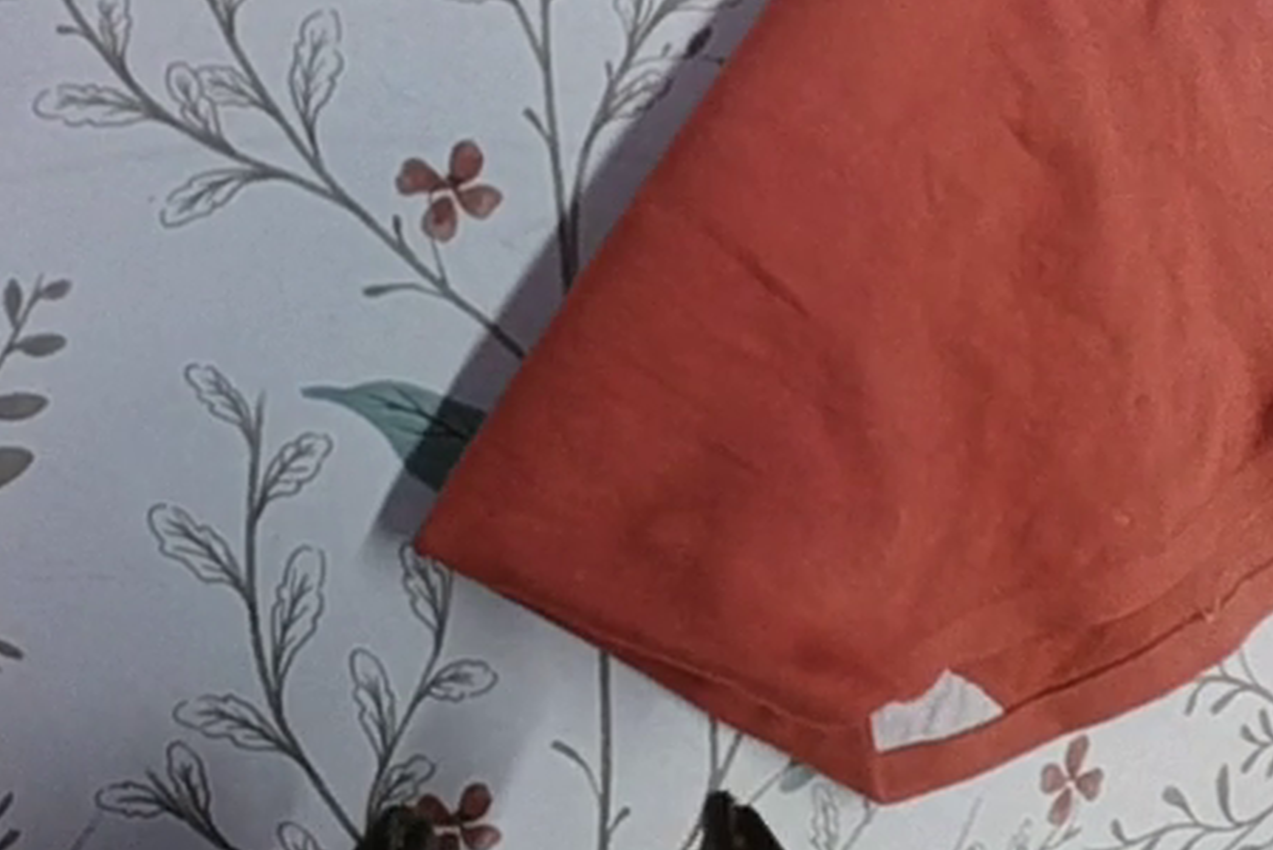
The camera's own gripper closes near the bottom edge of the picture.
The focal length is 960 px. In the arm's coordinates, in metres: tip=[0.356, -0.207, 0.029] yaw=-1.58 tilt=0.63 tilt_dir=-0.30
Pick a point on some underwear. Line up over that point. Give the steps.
Underwear: pixel (989, 360)
Spot straight below the gripper: (525, 776)
Gap right in the picture ≈ 0.072 m
Gap up in the picture ≈ 0.059 m
Picture right, in the arm's axes = (cos(yaw), sin(yaw)) = (cos(-1.58), sin(-1.58)) = (-0.009, -1.000)
Picture up, in the arm's axes = (-sin(yaw), cos(yaw)) = (1.000, -0.009)
Move = gap right × picture right + gap up × picture up = 0.072 × (-0.009, -1.000) + 0.059 × (1.000, -0.009) = (0.058, -0.073) m
Goal = tip + move = (0.356, -0.207) + (0.058, -0.073) = (0.414, -0.280) m
Length of the move = √(0.058² + (-0.073)²) = 0.093 m
Lined up before moving (within 0.02 m)? 0.093 ≥ 0.02, so no
